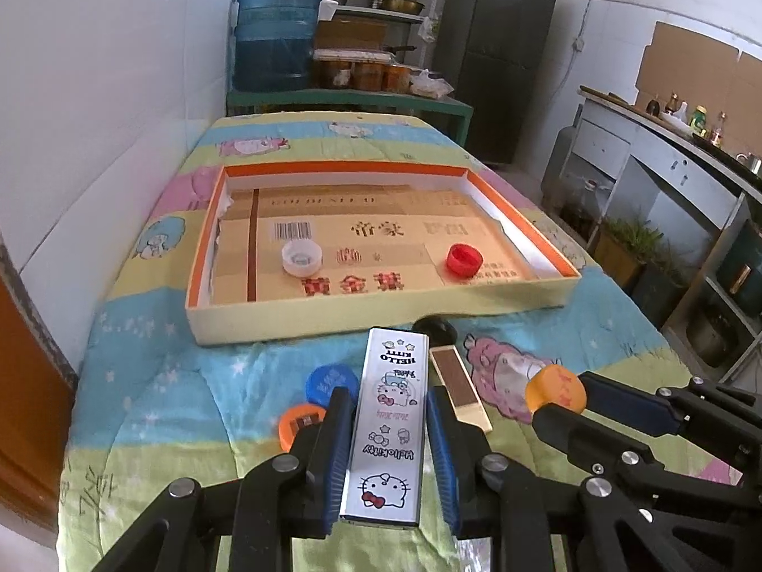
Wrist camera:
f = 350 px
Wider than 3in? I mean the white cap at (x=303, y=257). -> No.
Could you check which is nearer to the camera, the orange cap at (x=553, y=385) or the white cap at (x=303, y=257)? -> orange cap
